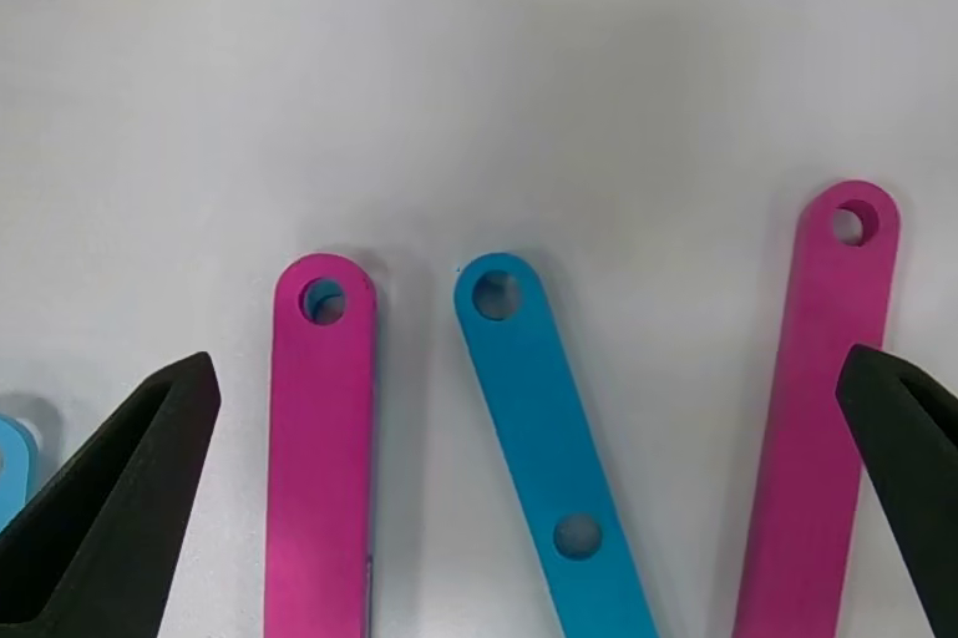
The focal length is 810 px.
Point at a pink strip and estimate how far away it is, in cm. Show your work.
Location: (839, 290)
Endpoints: (756, 490), (855, 506)
Apparent size = sqrt((855 - 756)^2 + (506 - 490)^2) = 100 px
Physical size: about 1.9 cm
Distance from the camera = focal length * physical size / apparent size = 810 * 1.9 / 100 = 15.4 cm
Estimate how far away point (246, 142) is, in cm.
16.8
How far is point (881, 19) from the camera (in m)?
0.162
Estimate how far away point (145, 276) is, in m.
0.169
